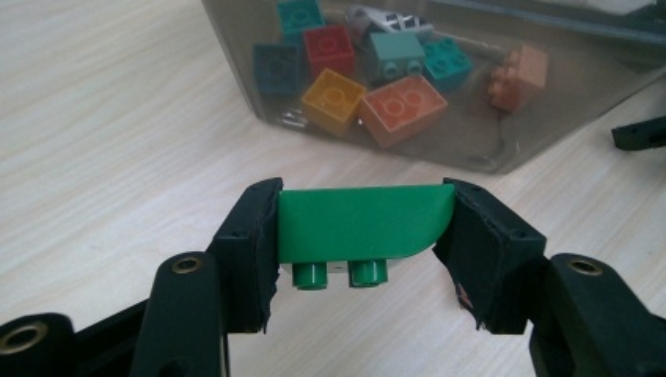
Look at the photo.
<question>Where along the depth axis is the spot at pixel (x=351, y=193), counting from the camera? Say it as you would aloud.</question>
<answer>nine centimetres</answer>
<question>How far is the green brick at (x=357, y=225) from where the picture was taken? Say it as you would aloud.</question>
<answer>nine centimetres</answer>
